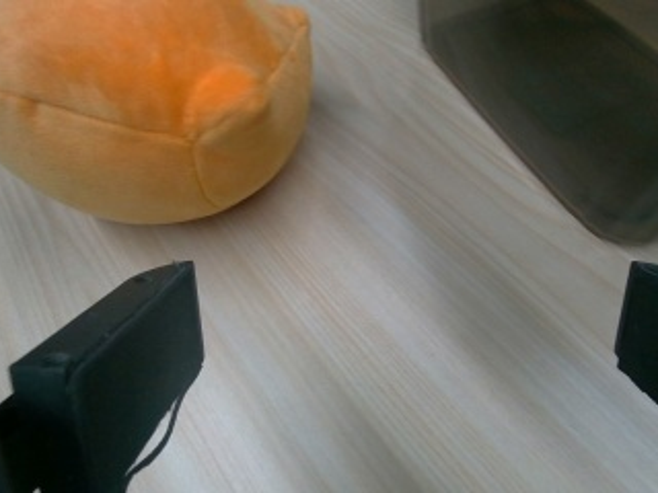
Q1. distance camera the spot at x=147, y=124
Use centimetres.
A1. 15.5 cm

Q2. distance camera the spot at x=381, y=342
Use centimetres.
A2. 19.0 cm

Q3. distance camera the plush toy at x=128, y=114
Use centimetres.
A3. 15.4 cm

Q4. distance camera the box at x=601, y=114
Use centimetres.
A4. 15.9 cm

Q5. distance camera the spot at x=371, y=157
Use centimetres.
A5. 24.1 cm

Q6. distance camera the spot at x=399, y=204
Use centimetres.
A6. 22.3 cm

